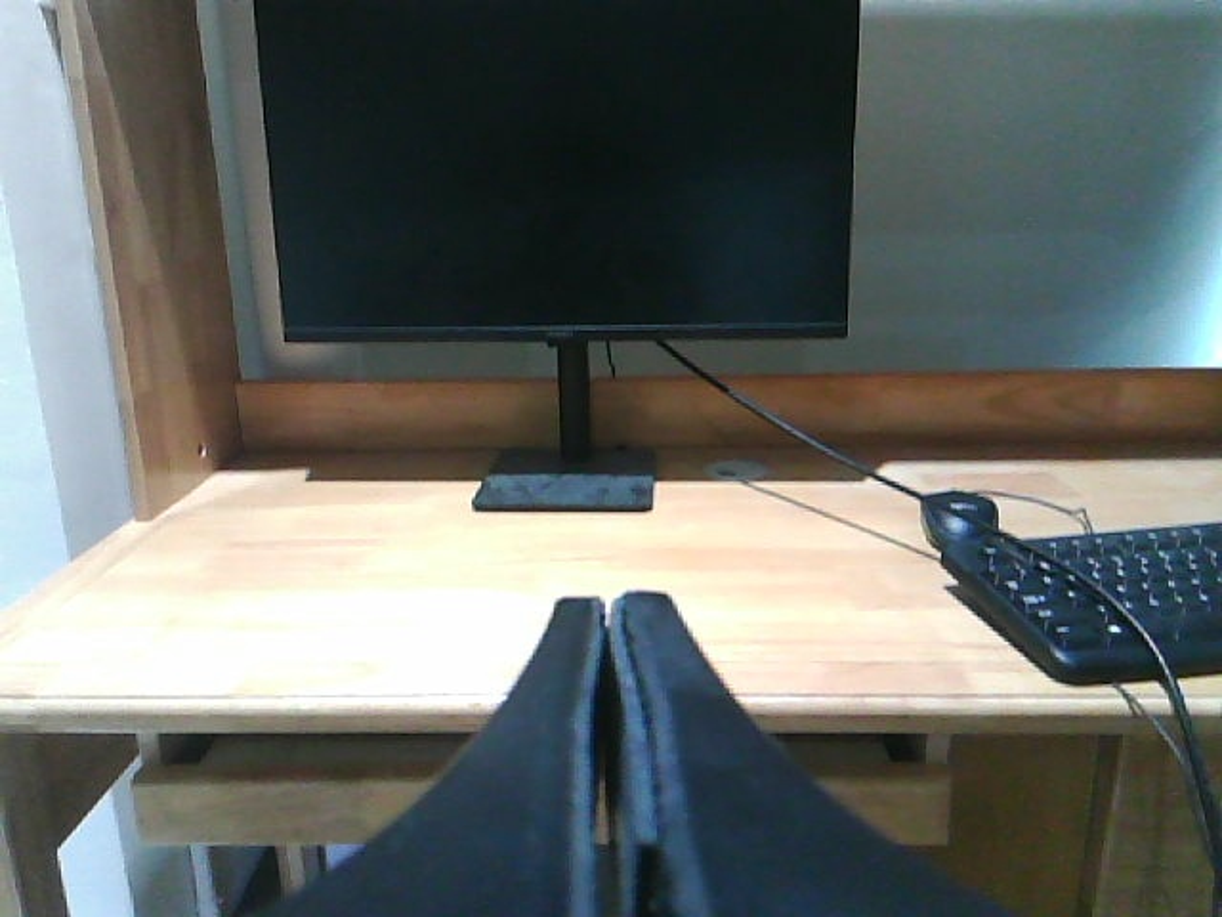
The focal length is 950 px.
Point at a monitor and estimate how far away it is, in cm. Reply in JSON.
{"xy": [552, 165], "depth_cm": 86.1}
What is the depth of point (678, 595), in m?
0.710
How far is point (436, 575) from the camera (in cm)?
75.1
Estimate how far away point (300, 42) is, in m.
0.835
